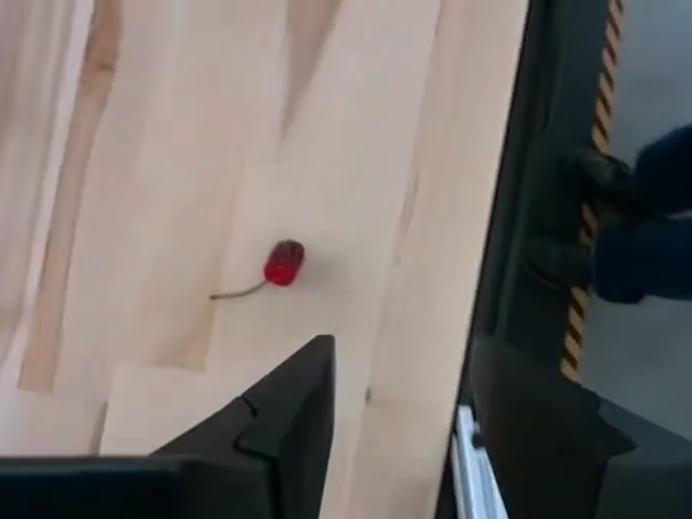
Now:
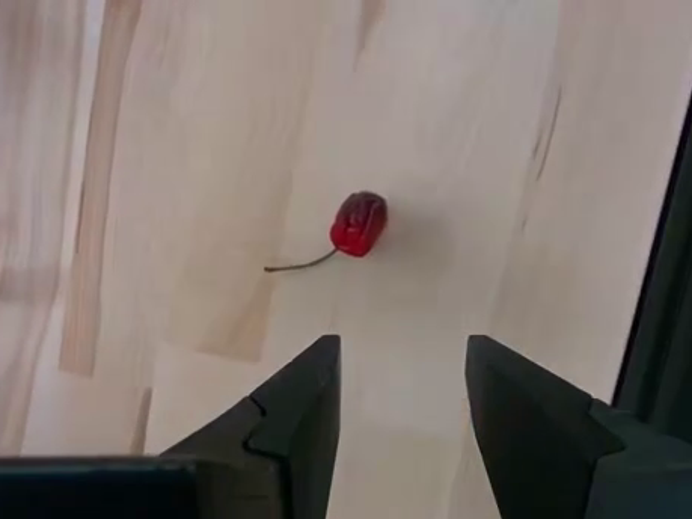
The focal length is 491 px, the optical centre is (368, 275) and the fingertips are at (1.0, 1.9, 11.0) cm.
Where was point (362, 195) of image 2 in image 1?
[287, 242]
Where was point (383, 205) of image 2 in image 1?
[302, 249]
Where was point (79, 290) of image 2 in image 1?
[41, 320]
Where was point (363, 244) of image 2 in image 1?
[288, 277]
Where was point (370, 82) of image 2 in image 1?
[290, 161]
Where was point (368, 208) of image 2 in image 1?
[292, 251]
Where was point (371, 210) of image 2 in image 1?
[295, 252]
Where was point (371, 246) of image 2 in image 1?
[293, 278]
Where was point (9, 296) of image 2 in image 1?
out of view
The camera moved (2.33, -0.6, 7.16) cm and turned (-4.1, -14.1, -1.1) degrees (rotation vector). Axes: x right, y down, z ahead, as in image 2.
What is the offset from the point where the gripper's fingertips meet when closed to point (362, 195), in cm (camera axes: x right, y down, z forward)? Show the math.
In image 1: (287, 242)
Lens distortion: small
With the camera's turn undone = (287, 242) rotated by (4.1, 14.1, 1.1) degrees = (410, 206)
Shift in x = 410 - 362 = 48 px
Pixels from centre = 410 - 368 = 42 px
Depth = (focal length · move right - pixels from centre · move ahead) / shift = (491 · 2.33 - 42 · 7.16) / 48 = (1144.03 - 300.72) / 48 = 843.31 / 48 = 17.6 cm
Right of the camera = (x - centre x) · depth / focal length = (362 - 368) · 17.6 / 491 = -0.2 cm
Down from the camera = (y - centre y) · depth / focal length = (195 - 275) · 17.6 / 491 = -2.9 cm
From the fingertips = (right, down, depth) - fingertips = (-0.2, -2.9, 17.6) - (1.0, 1.9, 11.0) = (-1.2, -4.8, 6.6) cm
Between the fingers? no
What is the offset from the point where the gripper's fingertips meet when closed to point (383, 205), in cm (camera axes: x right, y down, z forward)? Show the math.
In image 1: (302, 249)
Lens distortion: small
With the camera's turn undone = (302, 249) rotated by (4.1, 14.1, 1.1) degrees = (424, 213)
Shift in x = 424 - 383 = 41 px
Pixels from centre = 424 - 368 = 56 px
Depth = (focal length · move right - pixels from centre · move ahead) / shift = (491 · 2.33 - 56 · 7.16) / 41 = (1144.03 - 400.96) / 41 = 743.07 / 41 = 18.1 cm
Right of the camera = (x - centre x) · depth / focal length = (383 - 368) · 18.1 / 491 = 0.6 cm
Down from the camera = (y - centre y) · depth / focal length = (205 - 275) · 18.1 / 491 = -2.6 cm
From the fingertips = (right, down, depth) - fingertips = (0.6, -2.6, 18.1) - (1.0, 1.9, 11.0) = (-0.4, -4.5, 7.1) cm
Between the fingers? no
